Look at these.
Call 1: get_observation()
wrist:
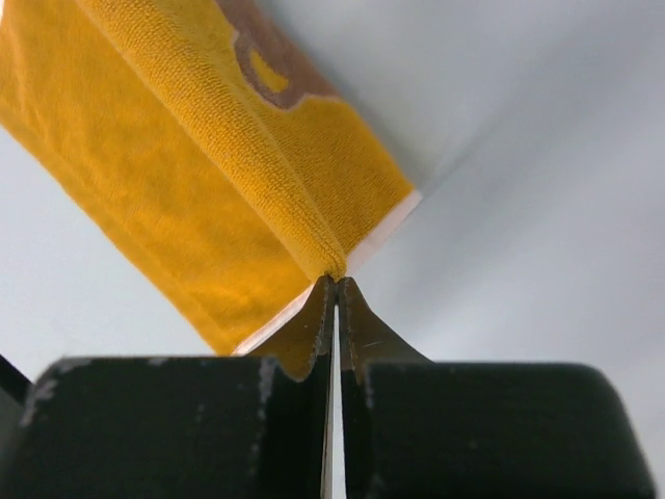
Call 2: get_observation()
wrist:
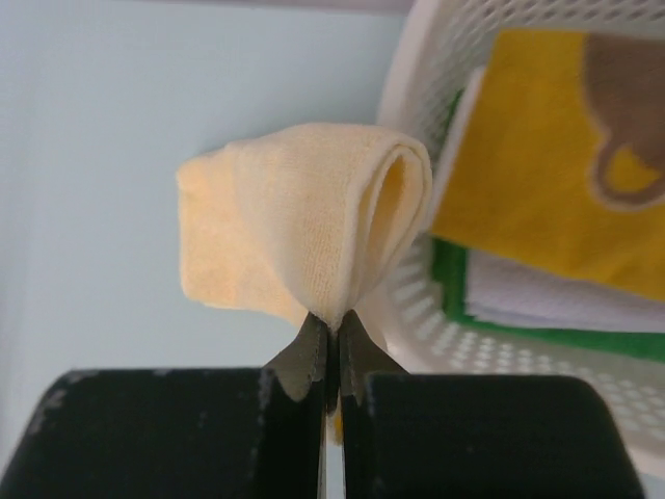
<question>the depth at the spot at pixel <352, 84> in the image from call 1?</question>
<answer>about 22.1 centimeters</answer>
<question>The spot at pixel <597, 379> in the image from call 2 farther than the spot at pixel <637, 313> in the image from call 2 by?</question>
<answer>about 4.9 centimeters</answer>
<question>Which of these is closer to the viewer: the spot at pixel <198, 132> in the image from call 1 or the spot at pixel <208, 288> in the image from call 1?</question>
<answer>the spot at pixel <198, 132> in the image from call 1</answer>
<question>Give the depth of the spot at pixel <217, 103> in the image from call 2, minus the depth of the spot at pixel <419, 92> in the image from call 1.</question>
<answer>8.6 centimeters</answer>
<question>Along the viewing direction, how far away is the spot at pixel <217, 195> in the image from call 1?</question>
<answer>about 24.5 centimeters</answer>
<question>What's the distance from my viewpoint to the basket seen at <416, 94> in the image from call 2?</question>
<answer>about 20.0 centimeters</answer>
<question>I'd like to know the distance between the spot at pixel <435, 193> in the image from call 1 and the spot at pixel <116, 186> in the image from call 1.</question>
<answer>about 19.9 centimeters</answer>
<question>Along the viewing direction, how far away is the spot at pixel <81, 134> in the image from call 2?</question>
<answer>about 34.5 centimeters</answer>
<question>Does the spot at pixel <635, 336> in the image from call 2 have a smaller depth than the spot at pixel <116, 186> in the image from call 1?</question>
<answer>yes</answer>
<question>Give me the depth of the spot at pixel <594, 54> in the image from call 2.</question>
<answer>about 18.1 centimeters</answer>
